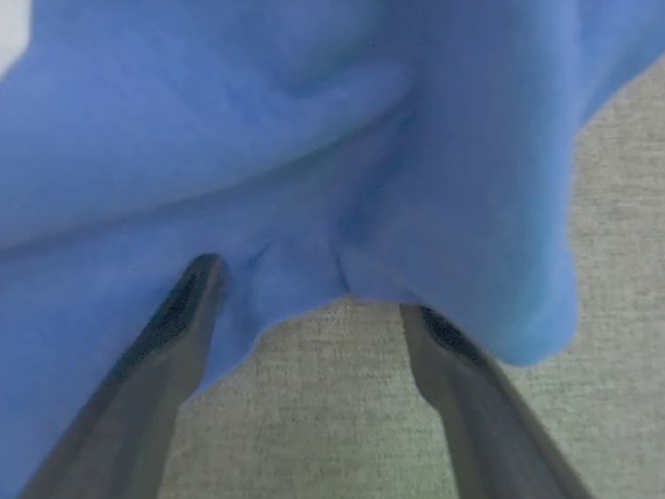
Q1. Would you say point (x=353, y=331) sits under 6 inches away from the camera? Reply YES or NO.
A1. YES

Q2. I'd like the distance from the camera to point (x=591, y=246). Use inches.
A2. 4.5 inches

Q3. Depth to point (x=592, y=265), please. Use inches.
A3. 4.5 inches

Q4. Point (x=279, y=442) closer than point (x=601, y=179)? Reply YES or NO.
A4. YES

